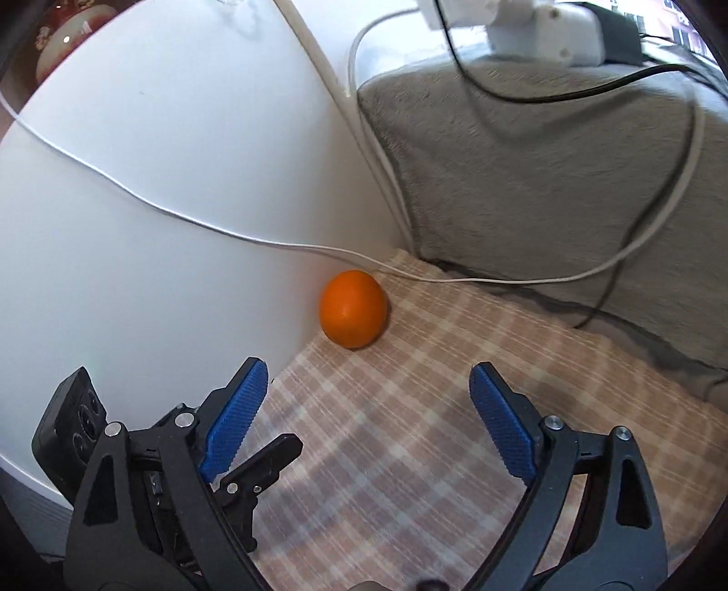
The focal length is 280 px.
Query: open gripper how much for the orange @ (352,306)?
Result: 6.7 centimetres
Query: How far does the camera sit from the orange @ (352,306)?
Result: 26.1 centimetres
